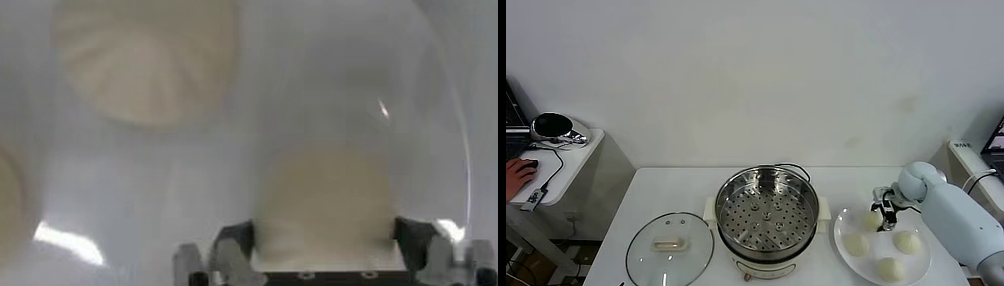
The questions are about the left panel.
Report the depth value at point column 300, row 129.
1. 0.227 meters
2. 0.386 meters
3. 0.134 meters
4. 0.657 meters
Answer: 1
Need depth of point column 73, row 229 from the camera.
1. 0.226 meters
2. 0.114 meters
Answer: 1
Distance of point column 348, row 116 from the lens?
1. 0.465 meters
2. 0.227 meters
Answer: 2
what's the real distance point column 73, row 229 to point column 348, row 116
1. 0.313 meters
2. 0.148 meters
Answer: 2
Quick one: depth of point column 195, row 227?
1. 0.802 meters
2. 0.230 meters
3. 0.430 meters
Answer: 2
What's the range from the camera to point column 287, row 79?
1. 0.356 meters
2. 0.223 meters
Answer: 2
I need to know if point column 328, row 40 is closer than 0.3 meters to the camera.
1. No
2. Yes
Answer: 2
